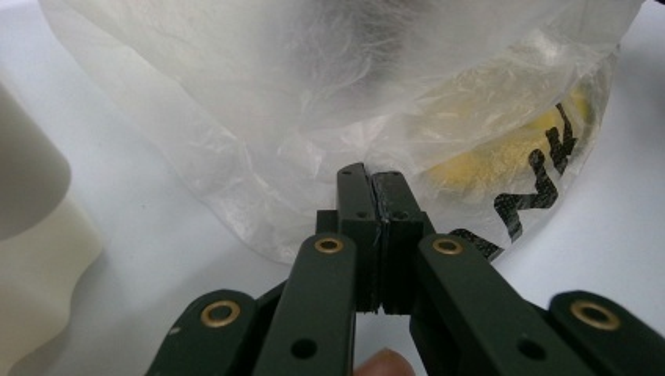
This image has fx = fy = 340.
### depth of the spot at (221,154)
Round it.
0.12 m

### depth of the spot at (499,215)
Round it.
0.11 m

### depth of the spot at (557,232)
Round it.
0.13 m

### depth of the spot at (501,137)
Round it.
0.13 m

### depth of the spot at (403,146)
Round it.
0.12 m

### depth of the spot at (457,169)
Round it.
0.12 m

